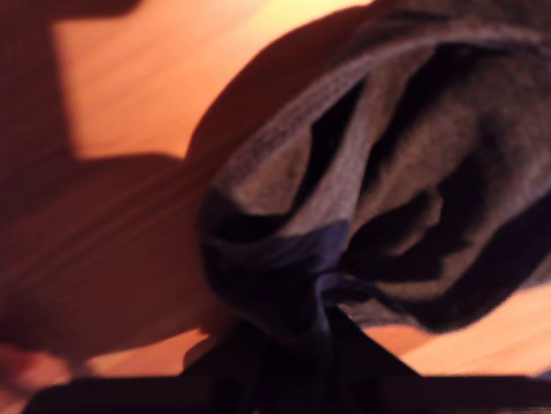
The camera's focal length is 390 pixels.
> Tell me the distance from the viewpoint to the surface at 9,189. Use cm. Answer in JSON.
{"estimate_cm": 9.9}
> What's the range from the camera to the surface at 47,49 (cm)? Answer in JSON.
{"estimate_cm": 8.4}
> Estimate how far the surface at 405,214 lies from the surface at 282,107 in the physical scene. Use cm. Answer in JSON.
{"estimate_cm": 5.5}
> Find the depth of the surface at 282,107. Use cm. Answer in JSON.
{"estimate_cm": 9.7}
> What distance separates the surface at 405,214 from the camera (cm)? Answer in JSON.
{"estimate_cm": 12.4}
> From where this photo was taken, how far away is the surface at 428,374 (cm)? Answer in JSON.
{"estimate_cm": 19.6}
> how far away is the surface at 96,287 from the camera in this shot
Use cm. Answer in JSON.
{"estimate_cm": 12.2}
